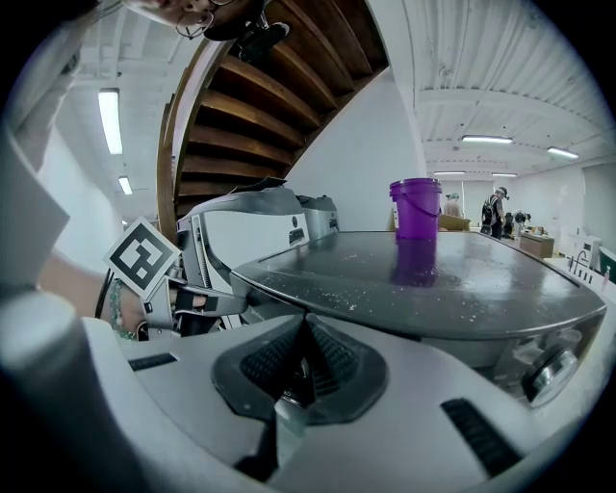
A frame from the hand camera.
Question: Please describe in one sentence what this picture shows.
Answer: A wide-angle view from a gripper-mounted camera shows a purple bucket on a dark, glossy surface in a white-walled room, with a wooden staircase overhead and people in view.

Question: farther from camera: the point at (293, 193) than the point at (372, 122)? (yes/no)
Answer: no

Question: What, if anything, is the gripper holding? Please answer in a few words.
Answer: Nothing that can be clearly seen.

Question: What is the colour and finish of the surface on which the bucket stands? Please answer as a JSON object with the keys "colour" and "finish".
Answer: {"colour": "dark grey", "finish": "glossy"}

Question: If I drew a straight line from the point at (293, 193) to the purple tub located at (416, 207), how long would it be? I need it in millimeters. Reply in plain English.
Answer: About 547 millimeters, straight-line.

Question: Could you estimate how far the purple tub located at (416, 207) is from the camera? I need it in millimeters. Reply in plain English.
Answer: The depth is 354 millimeters.

